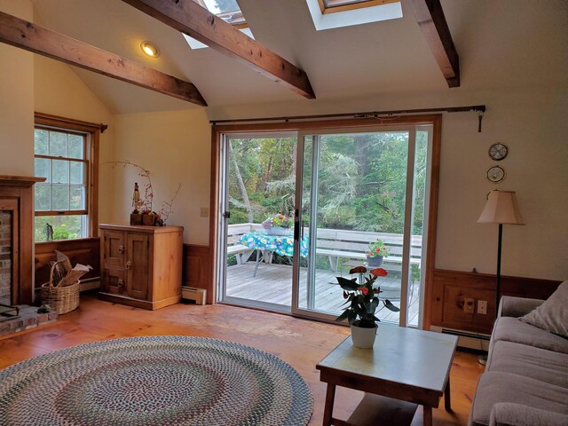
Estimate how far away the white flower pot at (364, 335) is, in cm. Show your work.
Edges: (351, 335), (376, 335)
Actual size ≈ 14.0 cm
Apparent size = 376 - 351 = 25 px
Focal length ≈ 410 px
Distance from the camera = focal length · actual size / apparent size = 410 · 14.0 / 25 = 229.6 cm
